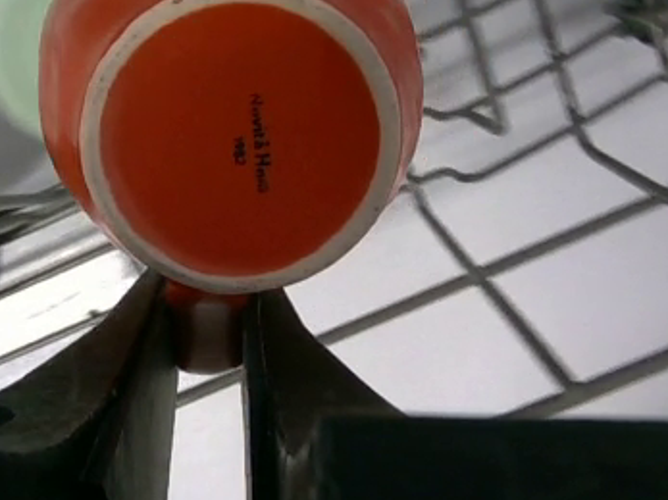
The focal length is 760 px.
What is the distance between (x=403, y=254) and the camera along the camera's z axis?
348 millimetres

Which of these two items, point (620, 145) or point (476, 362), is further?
point (476, 362)

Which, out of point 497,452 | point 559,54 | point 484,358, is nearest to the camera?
point 497,452

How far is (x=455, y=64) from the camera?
1.029 ft

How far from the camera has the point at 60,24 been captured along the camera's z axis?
0.347 feet

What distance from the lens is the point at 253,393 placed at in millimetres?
88

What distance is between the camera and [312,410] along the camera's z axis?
0.079 m

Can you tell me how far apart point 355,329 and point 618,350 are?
133mm

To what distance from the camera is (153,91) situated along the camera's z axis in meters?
0.093

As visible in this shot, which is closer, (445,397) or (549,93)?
(549,93)

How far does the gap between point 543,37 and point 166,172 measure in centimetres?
25.9

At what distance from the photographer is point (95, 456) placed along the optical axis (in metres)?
0.068

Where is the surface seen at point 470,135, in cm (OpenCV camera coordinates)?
(5.8, -4.9, 33.1)

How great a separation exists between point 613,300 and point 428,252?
0.317 ft

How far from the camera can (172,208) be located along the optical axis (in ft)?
0.321

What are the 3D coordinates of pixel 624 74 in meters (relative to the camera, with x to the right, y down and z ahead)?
(0.123, -0.076, 0.333)

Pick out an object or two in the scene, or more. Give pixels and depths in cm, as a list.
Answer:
- small orange mug [233, 93]: 9.5 cm

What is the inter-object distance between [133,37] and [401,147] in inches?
1.53
